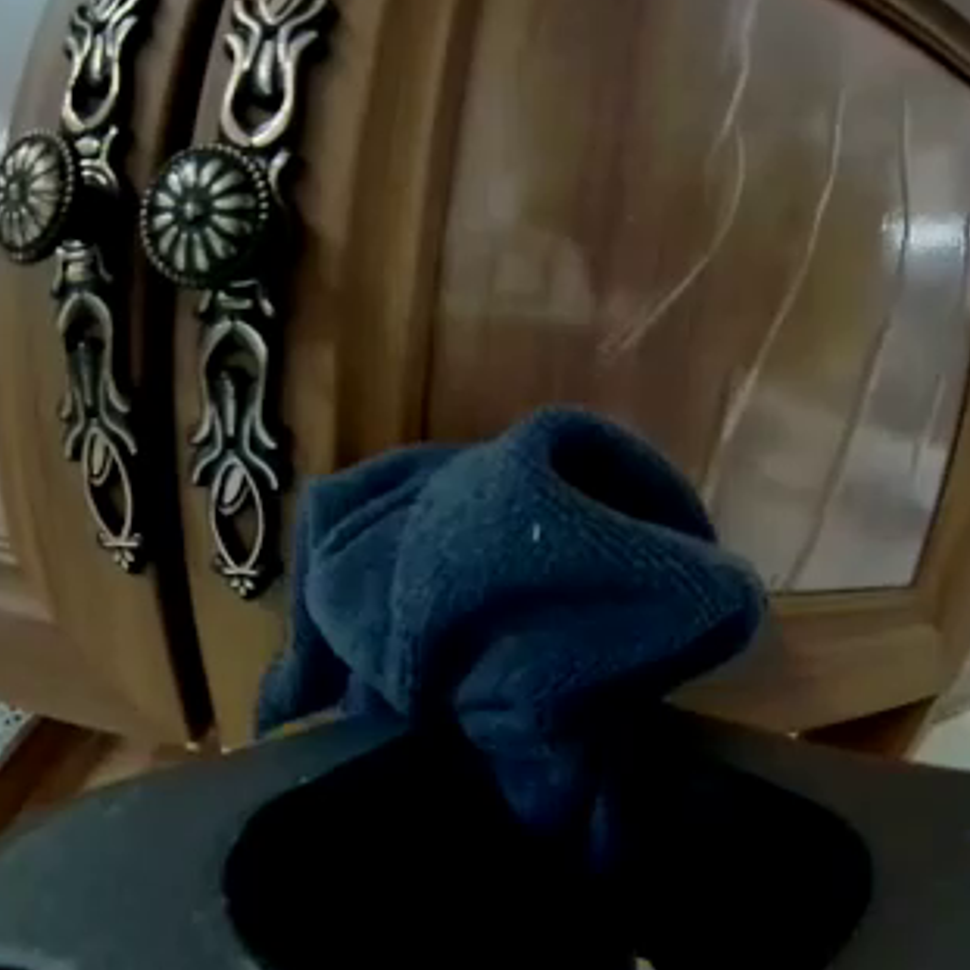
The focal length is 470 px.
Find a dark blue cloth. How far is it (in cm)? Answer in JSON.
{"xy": [516, 562], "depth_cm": 7.0}
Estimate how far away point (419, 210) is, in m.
0.084
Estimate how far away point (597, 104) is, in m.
0.086
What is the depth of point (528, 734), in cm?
7.4
